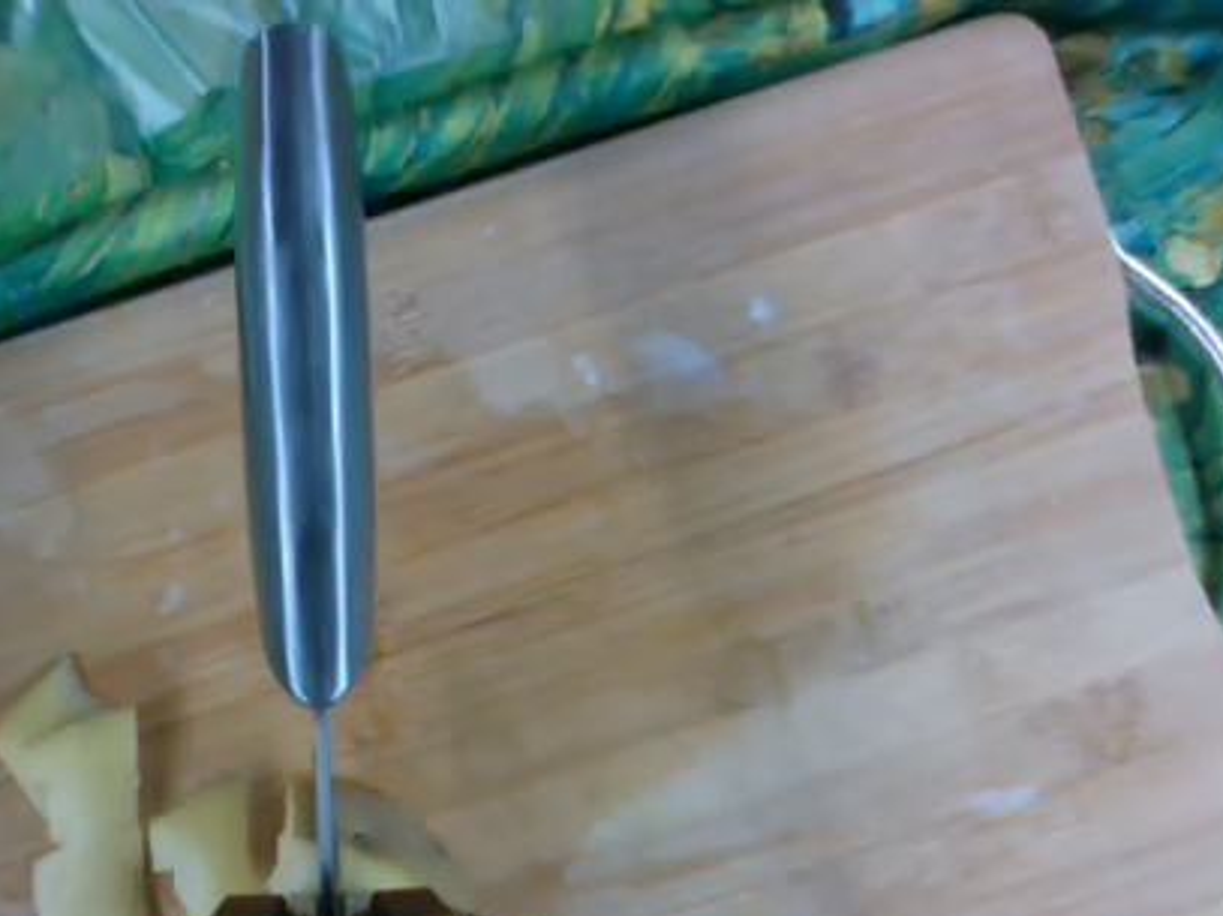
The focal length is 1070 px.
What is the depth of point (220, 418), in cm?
26.4
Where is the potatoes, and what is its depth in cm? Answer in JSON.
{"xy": [157, 851], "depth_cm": 25.1}
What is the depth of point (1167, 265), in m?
0.316
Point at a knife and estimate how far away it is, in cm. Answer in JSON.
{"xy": [304, 361], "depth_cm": 13.7}
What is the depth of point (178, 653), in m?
0.262
